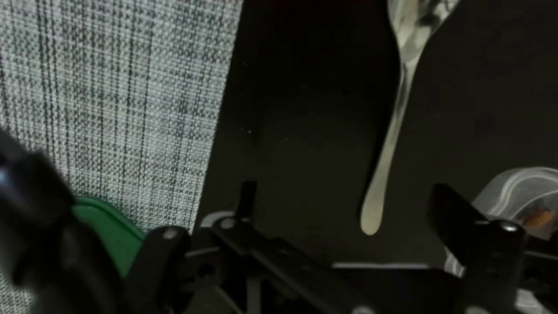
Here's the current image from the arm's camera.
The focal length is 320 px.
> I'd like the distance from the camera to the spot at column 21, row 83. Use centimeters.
15.7 cm
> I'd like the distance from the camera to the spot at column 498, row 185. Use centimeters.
17.8 cm
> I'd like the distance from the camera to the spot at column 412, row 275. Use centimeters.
9.3 cm
